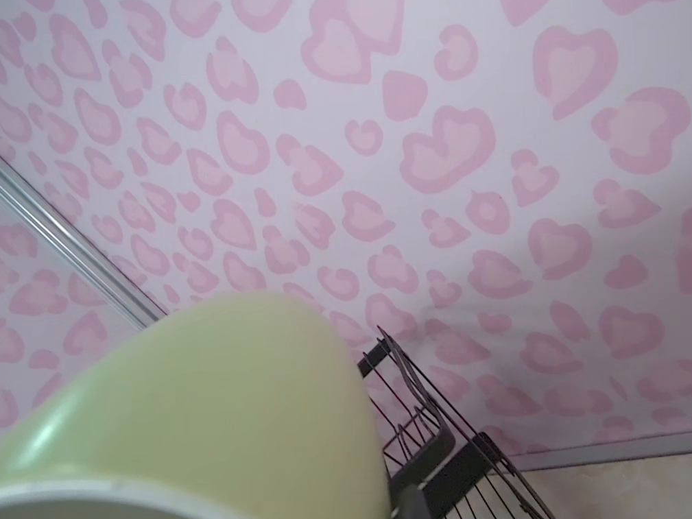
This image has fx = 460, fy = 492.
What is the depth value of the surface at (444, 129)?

The surface at (444, 129) sits about 414 mm away.

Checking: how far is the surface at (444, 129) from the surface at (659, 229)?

Looks like 198 mm.

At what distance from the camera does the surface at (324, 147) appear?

The camera is 484 mm from the surface at (324, 147).

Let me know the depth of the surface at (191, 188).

Looks like 613 mm.

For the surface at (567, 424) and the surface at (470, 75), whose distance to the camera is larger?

The surface at (567, 424) sits farther back.

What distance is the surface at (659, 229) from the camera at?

373 mm.

